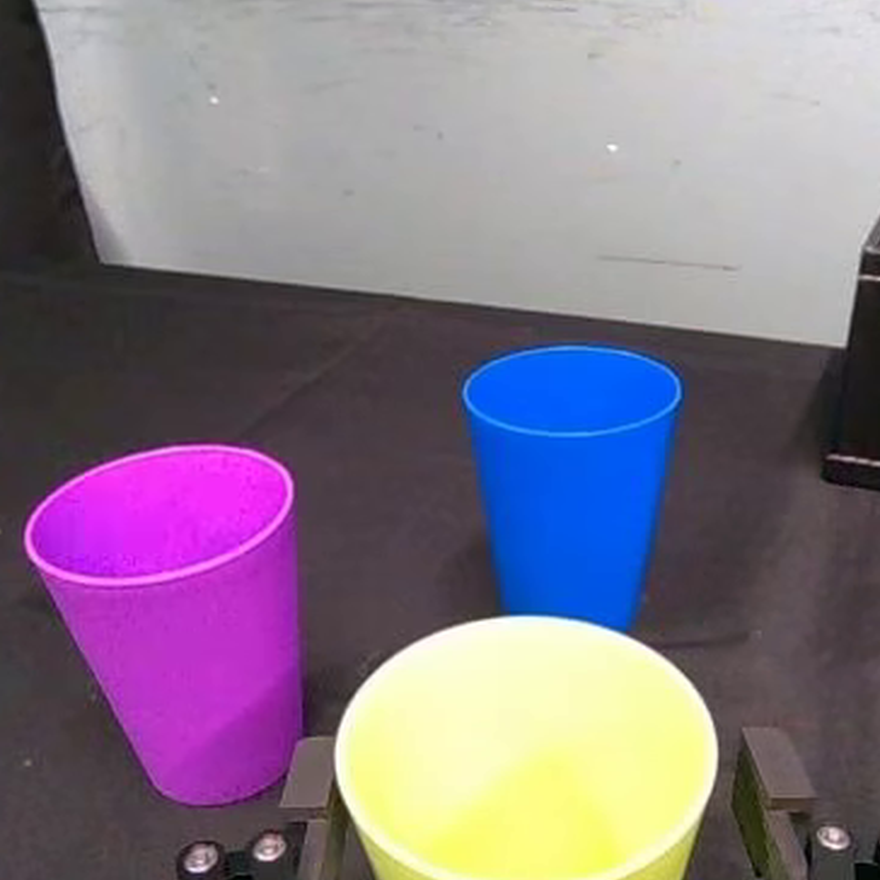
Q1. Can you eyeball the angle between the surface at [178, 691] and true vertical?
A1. Roughly 8°

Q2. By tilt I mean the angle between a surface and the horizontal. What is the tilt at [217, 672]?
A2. Roughly 82°

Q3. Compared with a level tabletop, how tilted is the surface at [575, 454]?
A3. Roughly 86°

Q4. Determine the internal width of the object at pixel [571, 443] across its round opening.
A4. Roughly 0.060 m

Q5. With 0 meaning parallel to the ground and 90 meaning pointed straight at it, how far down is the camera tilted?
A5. Roughly 27°

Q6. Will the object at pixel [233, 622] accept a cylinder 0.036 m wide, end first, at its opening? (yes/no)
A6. Yes

